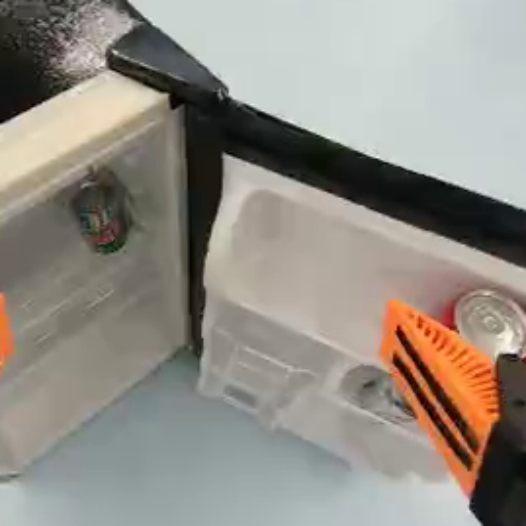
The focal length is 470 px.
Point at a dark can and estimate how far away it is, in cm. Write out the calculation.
Position in the image: (102, 208)
Edges: (76, 220), (128, 203)
Span in pixels = √((128 − 76)² + (220 − 203)²) = 55 px
True span ≈ 7.4 cm
Depth = focal length × true span / span in pixels = 470 × 7.4 / 55 = 63.2 cm
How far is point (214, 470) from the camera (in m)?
0.927
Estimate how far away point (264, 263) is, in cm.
44.6
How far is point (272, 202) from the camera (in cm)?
36.2
